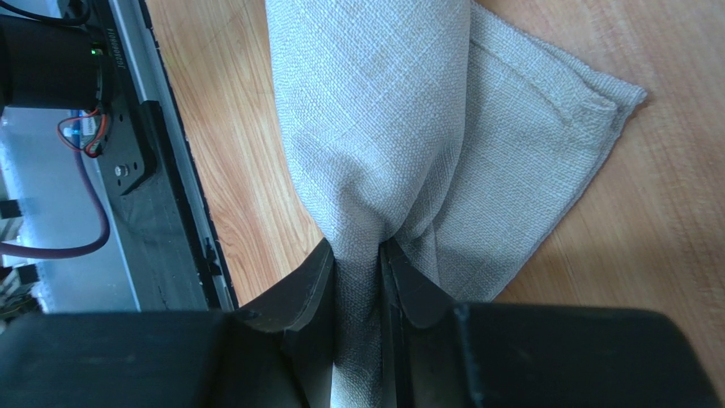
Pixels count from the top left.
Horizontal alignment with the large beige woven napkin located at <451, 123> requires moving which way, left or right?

right

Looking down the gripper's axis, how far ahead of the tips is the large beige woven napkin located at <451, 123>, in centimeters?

About 1.2 centimeters along the axis.

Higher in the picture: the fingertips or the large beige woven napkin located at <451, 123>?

In the picture, the large beige woven napkin located at <451, 123> appears higher than the fingertips.

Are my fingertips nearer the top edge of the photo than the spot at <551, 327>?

Yes.

